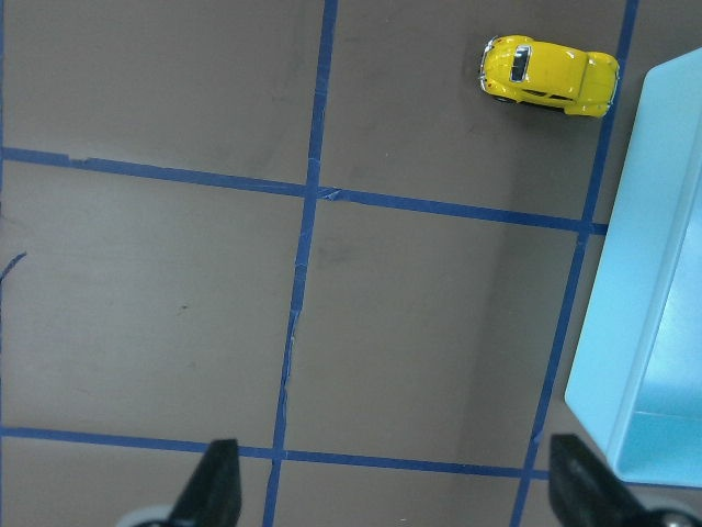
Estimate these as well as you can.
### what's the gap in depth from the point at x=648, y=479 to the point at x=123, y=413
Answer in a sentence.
The distance from the camera to the point at x=123, y=413 minus the distance to the point at x=648, y=479 comes out to 63 mm.

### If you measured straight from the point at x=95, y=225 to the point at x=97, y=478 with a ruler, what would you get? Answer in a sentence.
The point at x=95, y=225 and the point at x=97, y=478 are 231 mm apart.

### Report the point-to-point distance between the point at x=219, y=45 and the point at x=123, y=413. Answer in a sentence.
The distance of the point at x=219, y=45 from the point at x=123, y=413 is about 319 mm.

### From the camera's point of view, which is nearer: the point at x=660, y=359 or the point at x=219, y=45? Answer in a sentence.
Looking at the point at x=660, y=359 and the point at x=219, y=45, the camera sits closer to the point at x=219, y=45.

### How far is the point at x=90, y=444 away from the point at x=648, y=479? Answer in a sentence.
Measured point to point, the point at x=90, y=444 and the point at x=648, y=479 are 462 mm apart.

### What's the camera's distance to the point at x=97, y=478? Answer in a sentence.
The point at x=97, y=478 lies at roughly 459 mm from the camera.

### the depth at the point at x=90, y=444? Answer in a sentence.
The range from the camera to the point at x=90, y=444 is 452 mm.

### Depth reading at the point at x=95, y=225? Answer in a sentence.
The photo places the point at x=95, y=225 at a depth of 411 mm.

